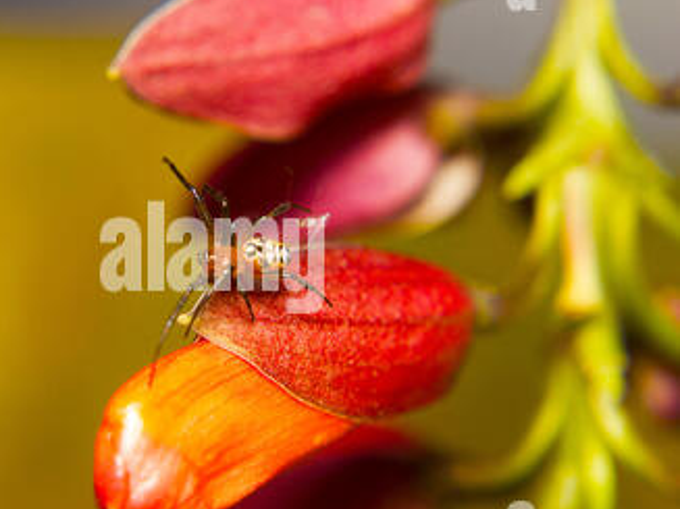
A grasp on the orange flower petal at pixel <198, 441> requires a jaw opening of about 0.3in.
A grasp on the red flower bud at pixel <250, 402> requires a jaw opening of about 0.3in.
The real-world length of the red flower bud at pixel <250, 402> comes to approximately 0.7in.
